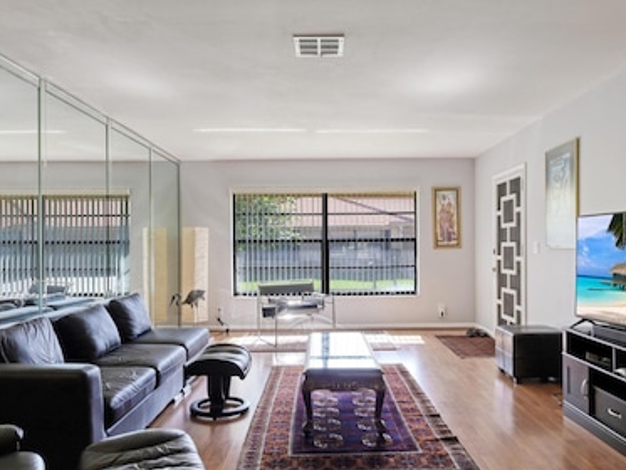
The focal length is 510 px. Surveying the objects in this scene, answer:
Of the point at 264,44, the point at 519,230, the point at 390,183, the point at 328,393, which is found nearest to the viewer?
the point at 264,44

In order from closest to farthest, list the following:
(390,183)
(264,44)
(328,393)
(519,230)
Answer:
1. (264,44)
2. (328,393)
3. (519,230)
4. (390,183)

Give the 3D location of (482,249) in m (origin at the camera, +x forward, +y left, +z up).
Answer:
(7.32, -2.44, -0.21)

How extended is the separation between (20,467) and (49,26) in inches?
97.6

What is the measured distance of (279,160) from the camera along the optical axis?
765cm

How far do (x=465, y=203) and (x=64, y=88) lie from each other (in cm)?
552

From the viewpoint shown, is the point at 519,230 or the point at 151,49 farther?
the point at 519,230

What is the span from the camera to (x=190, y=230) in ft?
24.6

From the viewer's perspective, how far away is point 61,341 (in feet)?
12.3

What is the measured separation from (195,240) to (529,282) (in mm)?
4496

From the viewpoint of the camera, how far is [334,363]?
11.5 ft

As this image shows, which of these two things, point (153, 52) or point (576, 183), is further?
point (576, 183)

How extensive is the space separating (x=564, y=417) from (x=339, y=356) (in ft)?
5.64

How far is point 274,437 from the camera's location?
3386 mm

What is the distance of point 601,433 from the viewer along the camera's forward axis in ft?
10.6

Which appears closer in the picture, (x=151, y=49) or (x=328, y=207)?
(x=151, y=49)

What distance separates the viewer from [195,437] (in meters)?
3.44

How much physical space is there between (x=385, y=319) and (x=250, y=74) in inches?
185

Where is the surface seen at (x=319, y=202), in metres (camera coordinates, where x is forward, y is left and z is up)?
(7.79, -0.11, 0.49)

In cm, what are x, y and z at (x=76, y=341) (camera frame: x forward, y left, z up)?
(375, 170, -77)

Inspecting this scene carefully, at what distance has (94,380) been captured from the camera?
2708 mm

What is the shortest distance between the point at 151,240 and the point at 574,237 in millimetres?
4751

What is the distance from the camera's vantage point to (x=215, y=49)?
3476mm
